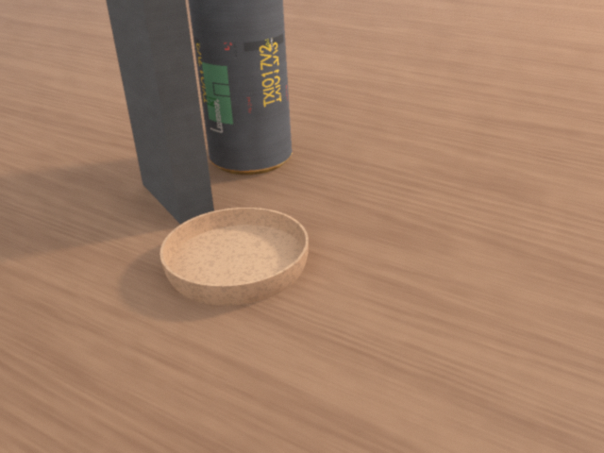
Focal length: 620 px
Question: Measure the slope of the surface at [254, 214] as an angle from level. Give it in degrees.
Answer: 86

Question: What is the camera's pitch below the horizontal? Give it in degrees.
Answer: 31

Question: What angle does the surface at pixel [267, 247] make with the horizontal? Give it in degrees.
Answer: 0

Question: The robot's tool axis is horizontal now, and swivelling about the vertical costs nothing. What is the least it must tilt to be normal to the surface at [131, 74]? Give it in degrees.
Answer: 0

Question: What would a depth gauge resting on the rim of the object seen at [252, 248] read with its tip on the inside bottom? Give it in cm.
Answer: 0.9

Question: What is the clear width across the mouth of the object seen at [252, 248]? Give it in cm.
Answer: 6.7

